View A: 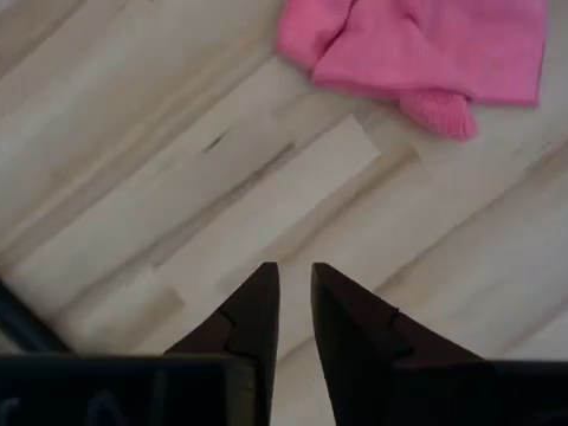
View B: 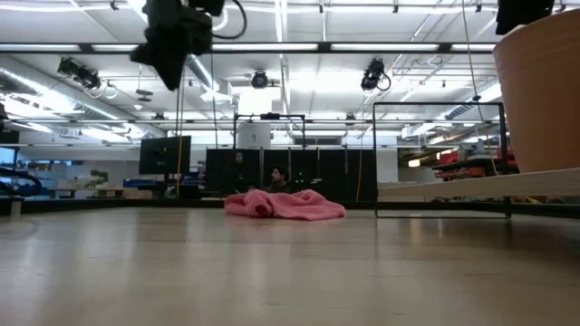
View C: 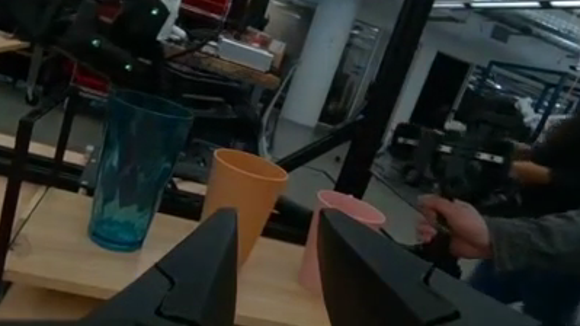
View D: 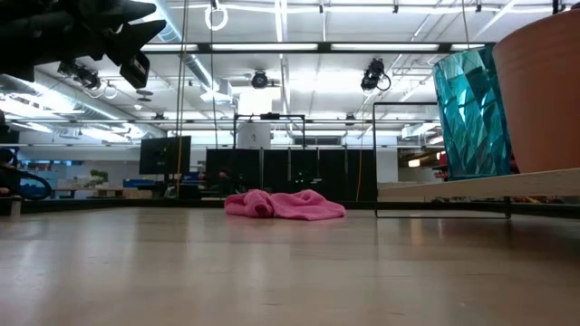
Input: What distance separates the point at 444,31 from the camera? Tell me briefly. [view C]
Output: 198.2 inches from the camera.
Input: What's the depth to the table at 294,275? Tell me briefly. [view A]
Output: About 13.2 inches.
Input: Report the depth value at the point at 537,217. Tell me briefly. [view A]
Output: About 14.0 inches from the camera.
